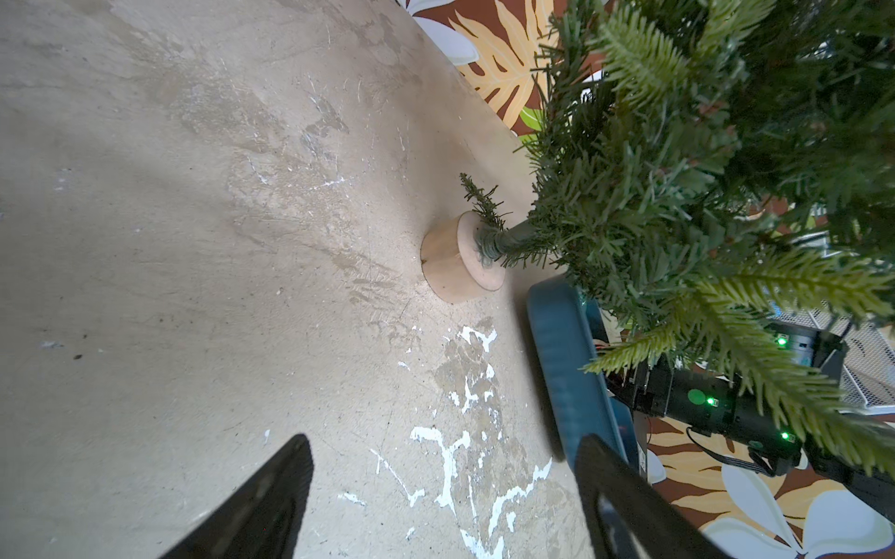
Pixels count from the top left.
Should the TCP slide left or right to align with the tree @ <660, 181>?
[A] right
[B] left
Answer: A
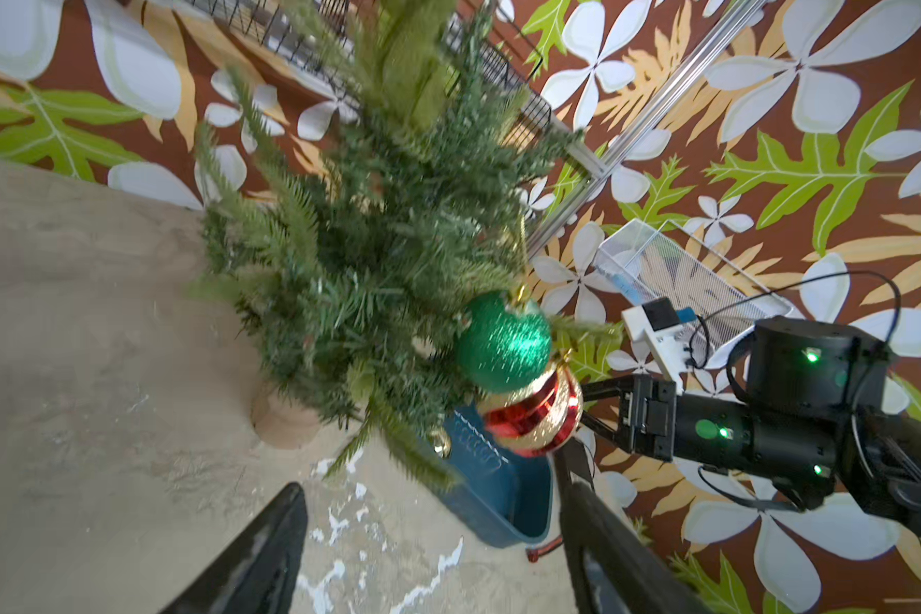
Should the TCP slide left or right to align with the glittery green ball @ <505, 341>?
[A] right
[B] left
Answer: A
